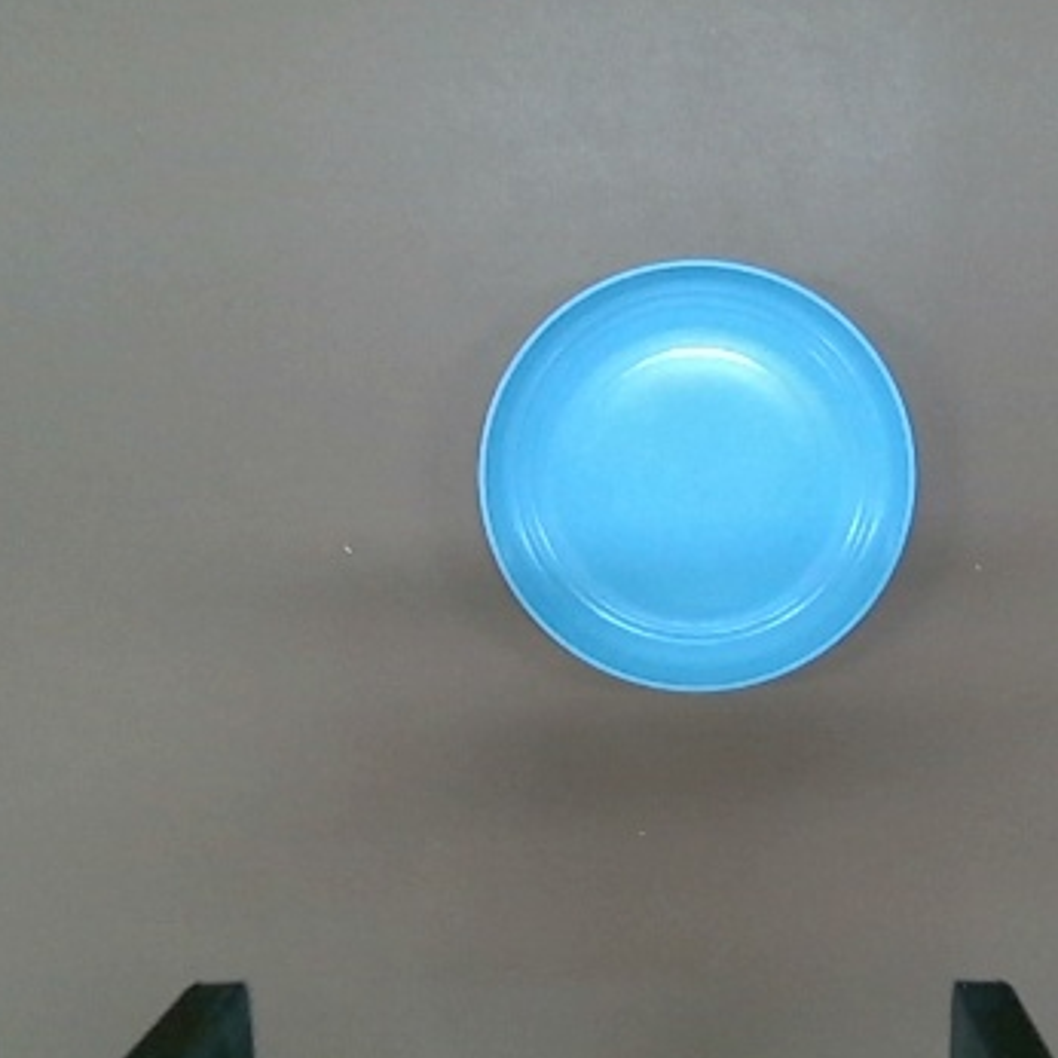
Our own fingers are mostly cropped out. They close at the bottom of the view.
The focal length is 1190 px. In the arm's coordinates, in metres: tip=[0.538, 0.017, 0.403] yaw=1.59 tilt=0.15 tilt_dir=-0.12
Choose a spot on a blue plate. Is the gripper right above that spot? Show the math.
Blue plate: pixel (701, 438)
Where the gripper would land: (674, 490)
Gap right in the image ≈ 0.013 m
Gap up in the image ≈ 0.025 m
Image right, in the arm's axes = (cos(yaw), sin(yaw)) = (cos(1.59), sin(1.59)) = (-0.019, 1.000)
Image up, in the arm's axes = (-sin(yaw), cos(yaw)) = (-1.000, -0.019)
Move = gap right × image right + gap up × image up = 0.013 × (-0.019, 1.000) + 0.025 × (-1.000, -0.019) = (-0.025, 0.013) m
Goal = tip + move = (0.538, 0.017) + (-0.025, 0.013) = (0.513, 0.030) m
Distance to move = √((-0.025)² + 0.013²) = 0.028 m
Lined up (within 0.02 m)? 0.028 ≥ 0.02, so no
